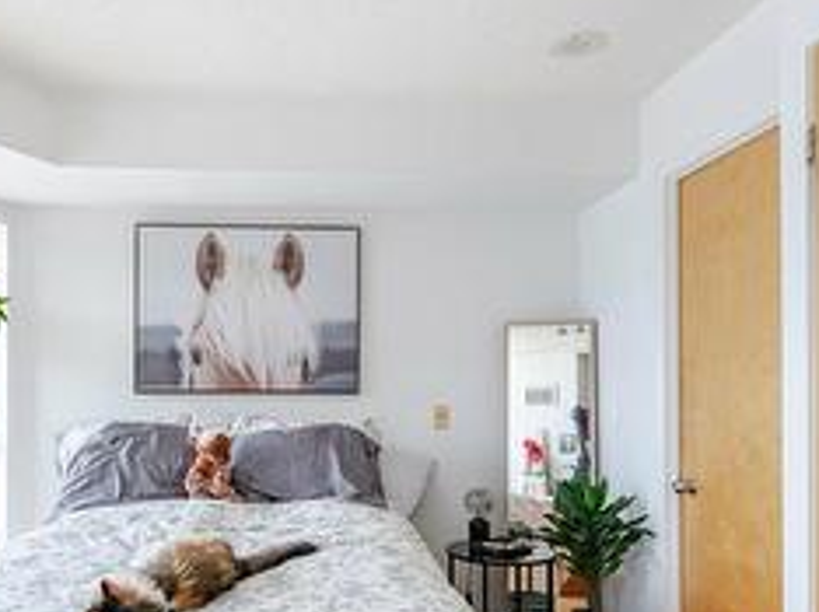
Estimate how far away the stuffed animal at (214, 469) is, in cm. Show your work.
Opposite edges: (211, 430), (211, 499)
Physical span ~ 27.6 cm
Span in the image = 499 - 430 = 69 px
Focal length ~ 730 px
Distance from the camera = focal length * physical span / span in the image = 730 * 27.6 / 69 = 292.0 cm
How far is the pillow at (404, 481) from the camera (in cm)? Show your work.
Opposite edges: (408, 448), (408, 518)
Physical span ~ 32.9 cm
Span in the image = 518 - 448 = 70 px
Distance from the camera = focal length * physical span / span in the image = 730 * 32.9 / 70 = 343.1 cm
